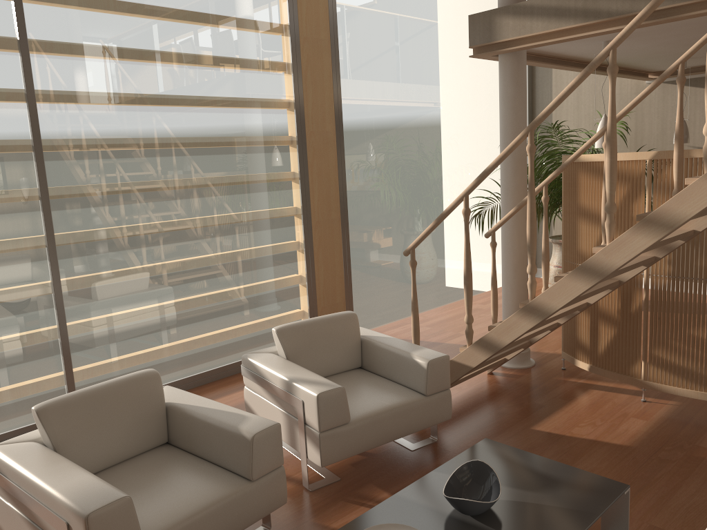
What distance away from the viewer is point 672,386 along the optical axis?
3.93 m

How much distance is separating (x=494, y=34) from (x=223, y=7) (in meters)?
2.07

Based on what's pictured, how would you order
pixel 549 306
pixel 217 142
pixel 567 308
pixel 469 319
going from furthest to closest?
pixel 217 142, pixel 567 308, pixel 469 319, pixel 549 306

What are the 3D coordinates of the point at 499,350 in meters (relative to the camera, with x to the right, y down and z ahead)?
(0.84, 0.49, 3.51)

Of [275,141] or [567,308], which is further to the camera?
[275,141]

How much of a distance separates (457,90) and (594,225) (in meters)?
3.20

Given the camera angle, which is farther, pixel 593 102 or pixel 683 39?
pixel 593 102

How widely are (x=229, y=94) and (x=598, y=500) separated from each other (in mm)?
3827

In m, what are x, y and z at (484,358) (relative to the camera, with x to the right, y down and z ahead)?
(0.77, 0.55, 3.60)

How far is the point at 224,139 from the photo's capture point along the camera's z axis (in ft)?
15.8

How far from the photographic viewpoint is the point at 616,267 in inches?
116

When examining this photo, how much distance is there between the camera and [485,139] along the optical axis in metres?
7.34

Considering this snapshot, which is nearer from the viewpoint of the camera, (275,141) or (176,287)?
(176,287)

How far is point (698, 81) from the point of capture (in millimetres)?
6598

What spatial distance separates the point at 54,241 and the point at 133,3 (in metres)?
1.73

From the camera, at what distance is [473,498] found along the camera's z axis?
2471mm

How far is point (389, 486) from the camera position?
3.19m

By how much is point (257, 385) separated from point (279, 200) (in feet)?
6.91

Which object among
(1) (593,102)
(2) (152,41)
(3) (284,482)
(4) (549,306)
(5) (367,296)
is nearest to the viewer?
(3) (284,482)

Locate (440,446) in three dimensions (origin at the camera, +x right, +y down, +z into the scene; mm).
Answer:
(515, 1068, 3607)

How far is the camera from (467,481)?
2528mm

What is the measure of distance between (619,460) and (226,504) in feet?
7.03

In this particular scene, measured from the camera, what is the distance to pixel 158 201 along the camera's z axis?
447 cm
